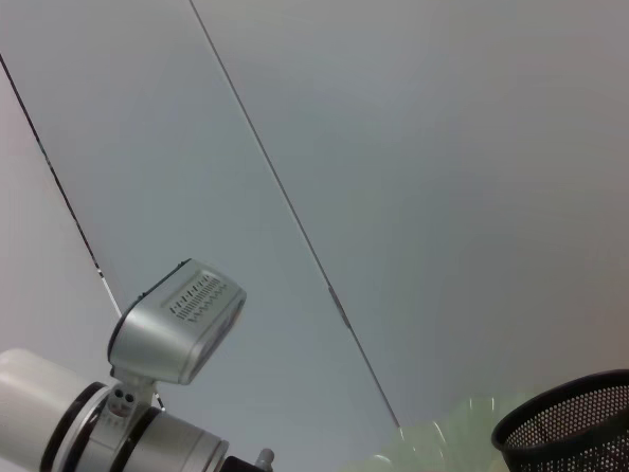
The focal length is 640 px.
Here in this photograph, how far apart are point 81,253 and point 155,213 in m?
0.18

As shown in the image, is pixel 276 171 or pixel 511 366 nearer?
pixel 511 366

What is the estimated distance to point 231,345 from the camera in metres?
0.80

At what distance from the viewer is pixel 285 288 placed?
2.329ft

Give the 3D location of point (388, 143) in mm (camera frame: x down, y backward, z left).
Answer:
(-84, -578, -66)

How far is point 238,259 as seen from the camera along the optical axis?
748mm

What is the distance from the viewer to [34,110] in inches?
37.34

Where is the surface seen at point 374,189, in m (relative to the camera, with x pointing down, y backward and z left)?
(-0.043, -0.600, -0.056)

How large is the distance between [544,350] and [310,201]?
26.4 centimetres

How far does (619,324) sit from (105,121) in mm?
653

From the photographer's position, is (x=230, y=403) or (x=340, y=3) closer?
(x=340, y=3)

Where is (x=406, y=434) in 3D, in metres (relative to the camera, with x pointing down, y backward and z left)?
(0.191, -0.617, -0.088)

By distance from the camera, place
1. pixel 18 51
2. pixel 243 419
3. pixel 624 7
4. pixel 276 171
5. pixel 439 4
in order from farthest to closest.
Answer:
pixel 18 51 > pixel 243 419 > pixel 276 171 > pixel 439 4 > pixel 624 7

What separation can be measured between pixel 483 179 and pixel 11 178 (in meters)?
0.69

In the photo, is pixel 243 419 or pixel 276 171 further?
pixel 243 419

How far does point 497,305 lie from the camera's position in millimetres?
550

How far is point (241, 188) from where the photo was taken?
71.4 cm

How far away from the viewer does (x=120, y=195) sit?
2.846ft

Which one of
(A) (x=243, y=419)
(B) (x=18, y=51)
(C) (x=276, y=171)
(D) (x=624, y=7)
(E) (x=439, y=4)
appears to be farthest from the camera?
(B) (x=18, y=51)

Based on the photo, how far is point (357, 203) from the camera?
24.27 inches

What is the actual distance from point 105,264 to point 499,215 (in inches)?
24.12

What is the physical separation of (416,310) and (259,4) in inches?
13.14

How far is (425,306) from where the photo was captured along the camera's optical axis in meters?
0.60
